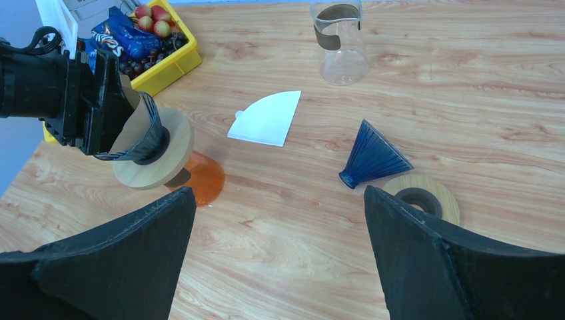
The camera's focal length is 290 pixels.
I need to know: is the spot at (494, 257) nearer the camera than the spot at (289, 60) is?
Answer:
yes
Need to know the nearer one: the spot at (403, 261) or the spot at (398, 113).
Answer:
spot at (403, 261)
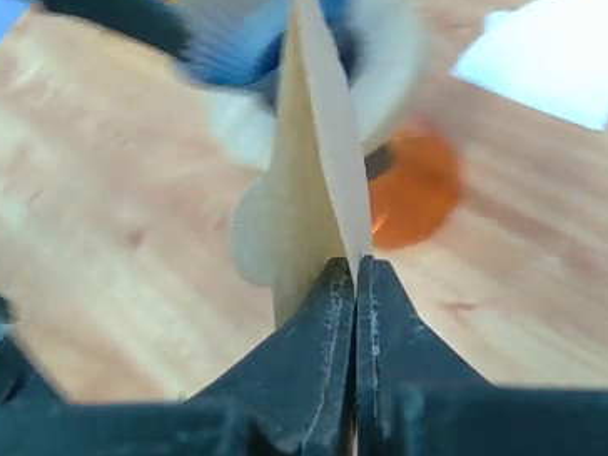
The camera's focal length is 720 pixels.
I need to know: is the spot at (448, 296) nearer the camera than the spot at (86, 122) is?
Answer:
yes
Need to know the nearer one: the spot at (526, 239) or the spot at (164, 319).
Answer:
spot at (526, 239)
